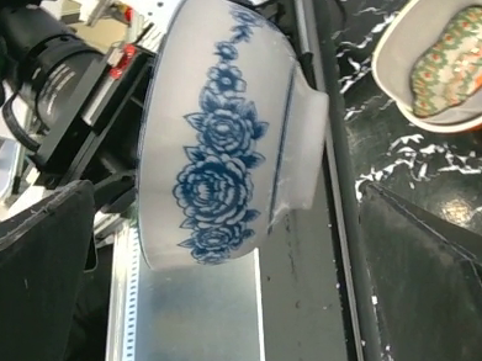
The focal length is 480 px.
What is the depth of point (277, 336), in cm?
52.9
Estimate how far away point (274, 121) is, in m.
0.160
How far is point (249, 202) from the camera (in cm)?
16.1
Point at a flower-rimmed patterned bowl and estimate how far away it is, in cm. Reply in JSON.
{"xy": [236, 120], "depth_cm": 15.4}
